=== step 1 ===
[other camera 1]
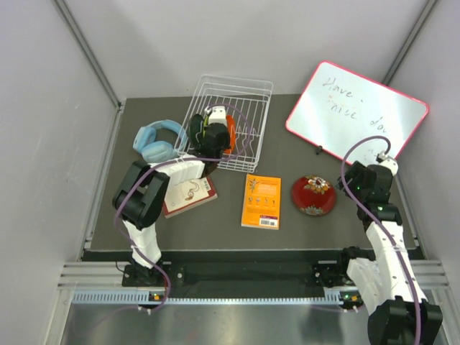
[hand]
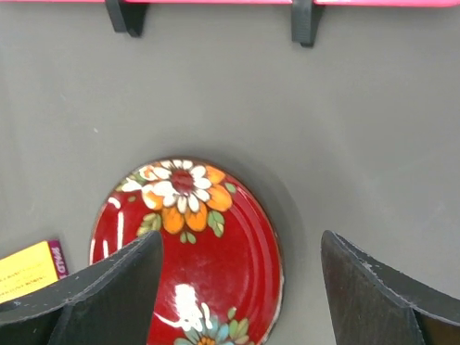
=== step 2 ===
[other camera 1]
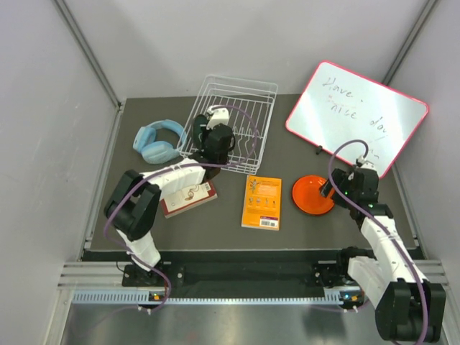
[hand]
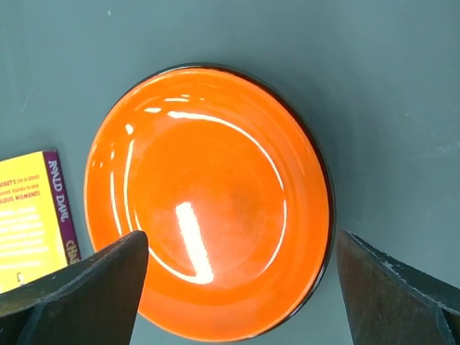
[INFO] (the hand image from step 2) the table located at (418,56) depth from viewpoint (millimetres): 171
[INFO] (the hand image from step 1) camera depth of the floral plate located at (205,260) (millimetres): 259
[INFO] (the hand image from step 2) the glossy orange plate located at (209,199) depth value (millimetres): 212
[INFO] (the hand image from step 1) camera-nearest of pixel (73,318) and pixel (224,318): pixel (73,318)
